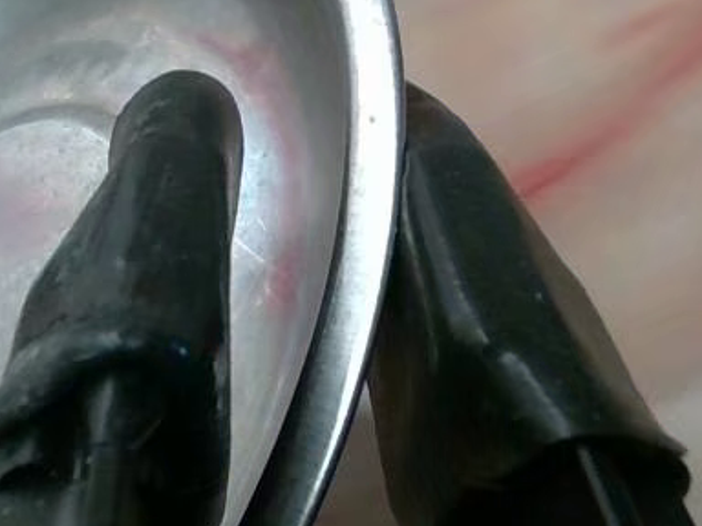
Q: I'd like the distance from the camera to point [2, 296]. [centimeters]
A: The camera is 14.4 cm from point [2, 296].
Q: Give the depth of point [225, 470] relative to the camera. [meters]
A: About 0.064 m.
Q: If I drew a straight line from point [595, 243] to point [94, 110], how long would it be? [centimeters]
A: Looks like 11.0 cm.
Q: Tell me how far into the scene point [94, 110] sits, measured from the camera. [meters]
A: 0.154 m from the camera.
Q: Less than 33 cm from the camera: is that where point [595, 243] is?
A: Yes.
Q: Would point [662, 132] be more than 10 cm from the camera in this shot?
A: Yes.
